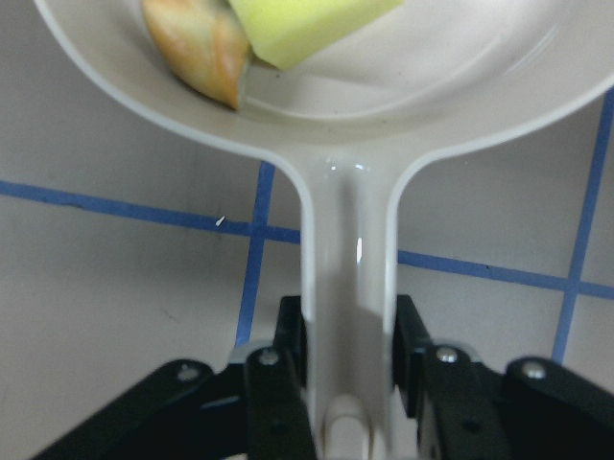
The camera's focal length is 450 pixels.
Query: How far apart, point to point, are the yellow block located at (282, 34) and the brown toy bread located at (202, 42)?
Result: roughly 3.2 cm
